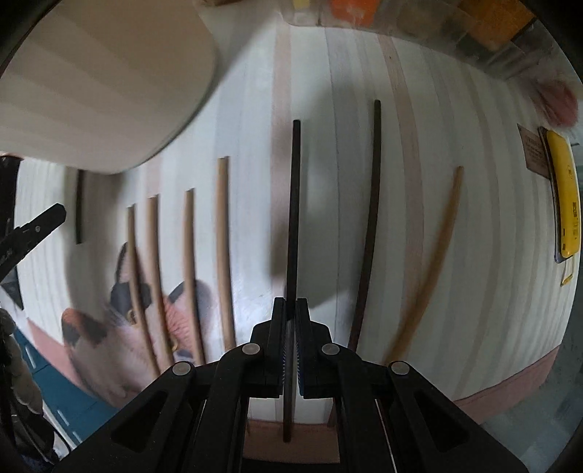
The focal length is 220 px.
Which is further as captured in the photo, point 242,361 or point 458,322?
point 458,322

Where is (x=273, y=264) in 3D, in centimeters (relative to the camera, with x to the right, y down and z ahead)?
(-1.0, 1.0, 14.2)

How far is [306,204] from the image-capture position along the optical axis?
137 millimetres

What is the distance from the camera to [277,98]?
0.13 meters

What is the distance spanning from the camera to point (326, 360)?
0.237 feet

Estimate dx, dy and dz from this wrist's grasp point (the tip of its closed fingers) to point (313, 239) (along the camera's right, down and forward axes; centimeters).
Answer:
(1.3, -4.2, 1.0)

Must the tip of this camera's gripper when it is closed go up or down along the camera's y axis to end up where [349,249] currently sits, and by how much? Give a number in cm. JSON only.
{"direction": "up", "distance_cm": 3.6}

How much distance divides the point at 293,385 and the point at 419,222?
146 millimetres

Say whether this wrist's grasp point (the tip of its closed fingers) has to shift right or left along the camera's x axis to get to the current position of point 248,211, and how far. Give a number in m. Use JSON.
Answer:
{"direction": "left", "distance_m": 0.027}

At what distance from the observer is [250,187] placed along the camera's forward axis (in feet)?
0.46

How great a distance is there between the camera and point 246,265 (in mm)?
144

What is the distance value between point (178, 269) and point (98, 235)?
0.335 feet

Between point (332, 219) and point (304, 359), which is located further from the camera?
point (332, 219)

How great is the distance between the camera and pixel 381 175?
131 millimetres

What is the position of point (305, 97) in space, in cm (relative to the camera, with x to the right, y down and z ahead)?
(1.1, -10.4, 13.0)

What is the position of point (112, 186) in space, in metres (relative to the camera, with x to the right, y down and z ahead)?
(-0.158, -0.055, 0.149)

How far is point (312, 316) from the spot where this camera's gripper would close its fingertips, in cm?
2.2

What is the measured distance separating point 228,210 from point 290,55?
13.2 cm

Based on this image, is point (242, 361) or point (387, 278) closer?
point (242, 361)

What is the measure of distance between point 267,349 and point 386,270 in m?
0.09

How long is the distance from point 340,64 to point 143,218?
0.630ft

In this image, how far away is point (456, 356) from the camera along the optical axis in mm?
136

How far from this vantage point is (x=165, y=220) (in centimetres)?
14.7

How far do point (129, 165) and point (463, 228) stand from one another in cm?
25.9

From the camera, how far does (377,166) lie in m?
0.13
